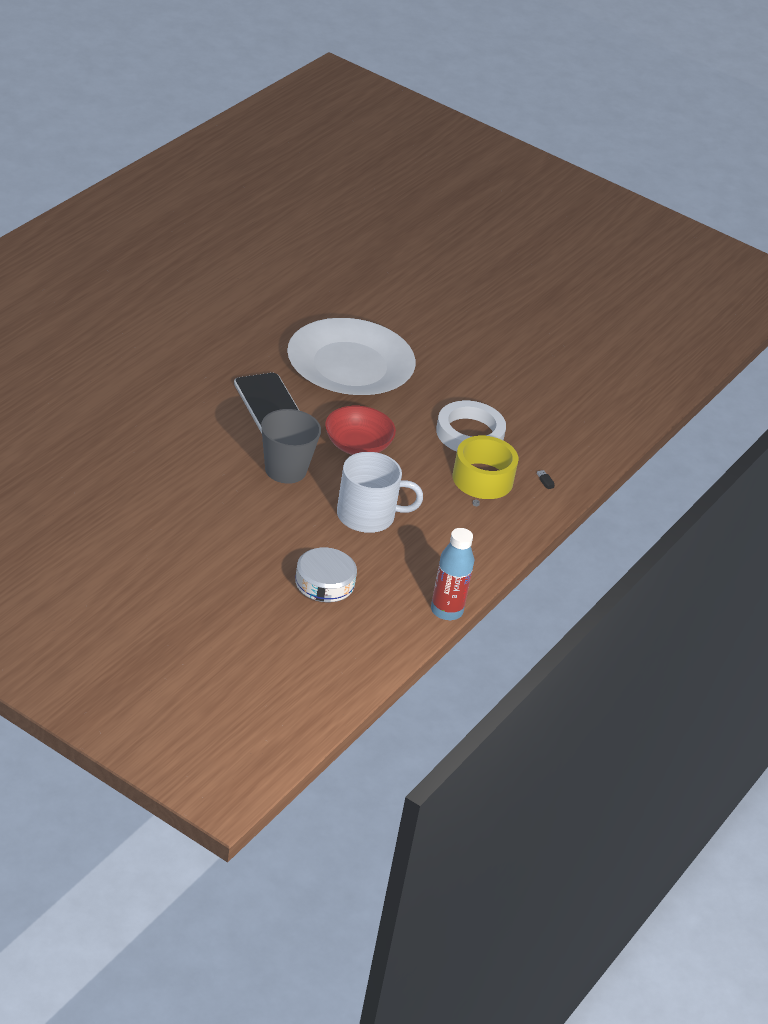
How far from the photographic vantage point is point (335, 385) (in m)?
3.343

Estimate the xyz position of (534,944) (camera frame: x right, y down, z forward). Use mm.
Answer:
(224, 643, 3138)

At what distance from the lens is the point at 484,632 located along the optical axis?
4.333 meters

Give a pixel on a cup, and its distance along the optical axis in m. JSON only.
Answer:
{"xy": [289, 444], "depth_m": 3.190}

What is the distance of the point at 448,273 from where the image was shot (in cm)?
364.6

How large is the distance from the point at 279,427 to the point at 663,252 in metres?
0.964

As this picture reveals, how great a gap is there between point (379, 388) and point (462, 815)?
1.018 meters

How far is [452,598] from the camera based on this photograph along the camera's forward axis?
294.9 cm

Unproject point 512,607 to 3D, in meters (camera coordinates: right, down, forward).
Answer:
(0.268, 0.199, 4.403)

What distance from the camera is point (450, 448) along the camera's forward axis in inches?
128.90

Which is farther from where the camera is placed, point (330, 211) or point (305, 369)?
point (330, 211)

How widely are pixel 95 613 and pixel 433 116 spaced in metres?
1.545

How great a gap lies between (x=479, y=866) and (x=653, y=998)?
114.1 centimetres

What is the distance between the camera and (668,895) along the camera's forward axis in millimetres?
3862

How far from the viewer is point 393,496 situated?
307.4 centimetres

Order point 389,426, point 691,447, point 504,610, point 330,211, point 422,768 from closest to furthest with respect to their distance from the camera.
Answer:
point 389,426, point 330,211, point 422,768, point 504,610, point 691,447

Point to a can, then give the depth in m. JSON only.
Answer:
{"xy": [326, 574], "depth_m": 2.963}

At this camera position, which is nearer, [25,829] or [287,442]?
[287,442]

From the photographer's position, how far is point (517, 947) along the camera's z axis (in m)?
3.054
